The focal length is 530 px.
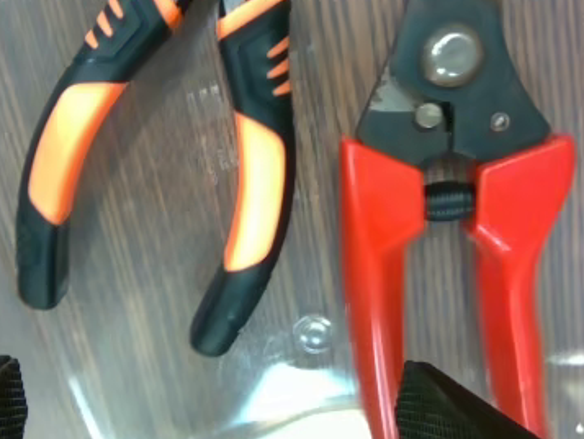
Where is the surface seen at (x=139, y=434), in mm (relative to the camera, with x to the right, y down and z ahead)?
(-49, 69, 169)

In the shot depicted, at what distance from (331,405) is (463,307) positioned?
48 mm

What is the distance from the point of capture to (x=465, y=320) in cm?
15.7

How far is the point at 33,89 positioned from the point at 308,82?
73 millimetres

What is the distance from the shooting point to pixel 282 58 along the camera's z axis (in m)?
0.116

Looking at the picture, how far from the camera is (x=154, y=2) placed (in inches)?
4.32

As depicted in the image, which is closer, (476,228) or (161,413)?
(476,228)

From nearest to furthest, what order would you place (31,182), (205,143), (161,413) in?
(31,182)
(205,143)
(161,413)

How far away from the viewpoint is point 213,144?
13.8 centimetres

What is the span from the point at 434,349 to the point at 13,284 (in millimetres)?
124

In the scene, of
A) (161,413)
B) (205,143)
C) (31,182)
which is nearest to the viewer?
(31,182)

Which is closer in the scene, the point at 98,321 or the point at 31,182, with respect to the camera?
the point at 31,182

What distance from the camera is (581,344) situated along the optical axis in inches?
6.30

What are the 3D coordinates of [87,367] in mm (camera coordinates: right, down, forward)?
(-64, 46, 160)

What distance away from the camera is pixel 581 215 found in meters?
0.148

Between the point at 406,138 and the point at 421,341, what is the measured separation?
64 millimetres

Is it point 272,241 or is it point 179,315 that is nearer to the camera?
point 272,241

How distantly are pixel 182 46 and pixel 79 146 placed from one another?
0.037 metres

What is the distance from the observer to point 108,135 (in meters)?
0.136

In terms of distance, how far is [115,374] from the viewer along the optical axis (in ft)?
0.529

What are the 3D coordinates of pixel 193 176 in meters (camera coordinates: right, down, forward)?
(-0.027, -0.012, 0.141)

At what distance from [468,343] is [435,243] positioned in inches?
1.26

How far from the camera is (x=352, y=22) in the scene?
12.9cm
